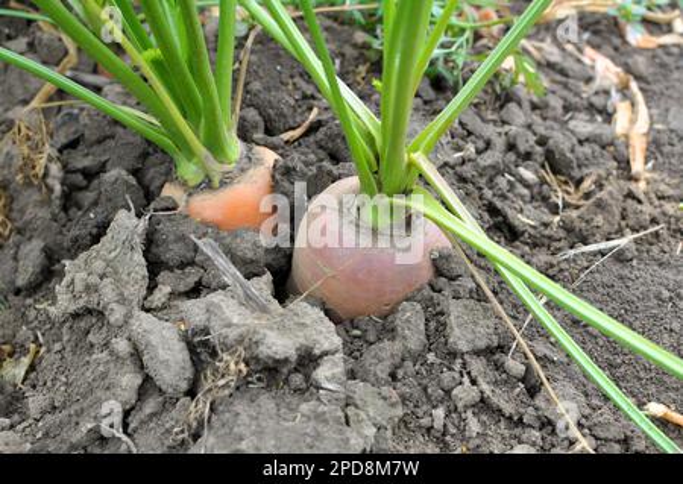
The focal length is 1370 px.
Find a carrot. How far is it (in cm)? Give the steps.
Position in the image: (357, 260)
Edges: (296, 242), (430, 278)
Size in pixels = √((430 - 296)² + (278 - 242)²) = 139 px
Actual size ≈ 4.5 cm
Distance from the camera = focal length · actual size / size in pixels = 1370 · 4.5 / 139 = 44.4 cm
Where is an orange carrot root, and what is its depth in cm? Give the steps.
Position in the image: (237, 198)
Edges: (202, 222), (276, 158)
Size in pixels = √((276 - 202)² + (222 - 158)²) = 98 px
Actual size ≈ 3.4 cm
Distance from the camera = focal length · actual size / size in pixels = 1370 · 3.4 / 98 = 47.5 cm
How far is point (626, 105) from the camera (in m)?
0.573
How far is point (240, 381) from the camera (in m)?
0.411
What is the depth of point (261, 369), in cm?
41.2
